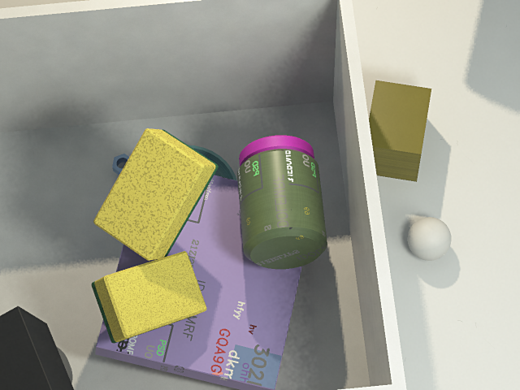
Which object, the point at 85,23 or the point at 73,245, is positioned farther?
the point at 73,245

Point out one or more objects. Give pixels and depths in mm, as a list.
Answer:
- block (398, 128): 1503 mm
- sponge (149, 296): 1383 mm

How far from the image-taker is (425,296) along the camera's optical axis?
1.496 metres

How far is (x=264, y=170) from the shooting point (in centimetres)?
141.3

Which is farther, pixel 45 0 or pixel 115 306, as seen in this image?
pixel 45 0

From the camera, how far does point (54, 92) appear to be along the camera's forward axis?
151.4 centimetres

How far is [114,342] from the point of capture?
4.536ft

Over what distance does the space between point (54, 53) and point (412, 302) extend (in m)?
0.421

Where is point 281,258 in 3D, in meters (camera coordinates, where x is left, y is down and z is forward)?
(-0.020, 0.059, 1.421)

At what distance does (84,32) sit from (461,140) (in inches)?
16.15

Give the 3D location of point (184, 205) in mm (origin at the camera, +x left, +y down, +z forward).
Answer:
(68, 9, 1376)

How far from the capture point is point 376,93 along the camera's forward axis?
4.988 ft

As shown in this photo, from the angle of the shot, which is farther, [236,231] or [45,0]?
[45,0]

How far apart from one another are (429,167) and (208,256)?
0.257 metres

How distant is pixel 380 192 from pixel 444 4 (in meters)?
0.234

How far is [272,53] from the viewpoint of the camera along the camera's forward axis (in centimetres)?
148.5

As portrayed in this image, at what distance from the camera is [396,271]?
1508mm

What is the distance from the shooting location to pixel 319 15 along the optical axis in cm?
142.9
